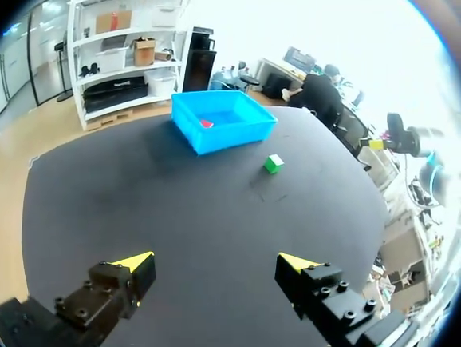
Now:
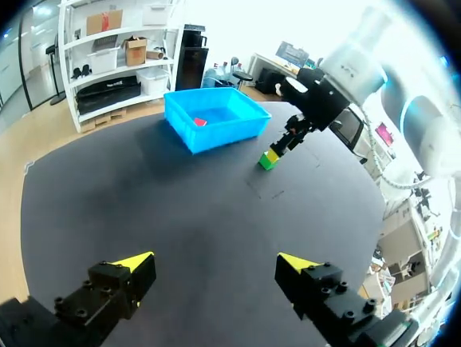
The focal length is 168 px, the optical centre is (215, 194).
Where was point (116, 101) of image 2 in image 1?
[122, 100]
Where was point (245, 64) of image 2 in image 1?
[252, 68]
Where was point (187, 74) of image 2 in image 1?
[194, 77]
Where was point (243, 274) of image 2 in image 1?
[244, 276]
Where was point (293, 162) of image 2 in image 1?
[297, 167]
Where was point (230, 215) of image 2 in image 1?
[233, 217]
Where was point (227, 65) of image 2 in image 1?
[235, 68]
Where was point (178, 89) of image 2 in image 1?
[185, 90]
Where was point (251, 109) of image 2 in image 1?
[257, 113]
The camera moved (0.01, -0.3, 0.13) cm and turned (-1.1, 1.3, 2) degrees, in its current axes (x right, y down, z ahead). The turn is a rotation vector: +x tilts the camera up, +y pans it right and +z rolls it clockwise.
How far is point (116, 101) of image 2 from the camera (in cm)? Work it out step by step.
Same point in image 1: (122, 100)
Lens distortion: too large to triangulate
Depth by eye ≈ 129.9 cm
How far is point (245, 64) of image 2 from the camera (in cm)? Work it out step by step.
Same point in image 1: (252, 68)
Lens distortion: too large to triangulate
Depth by eye ≈ 201.3 cm
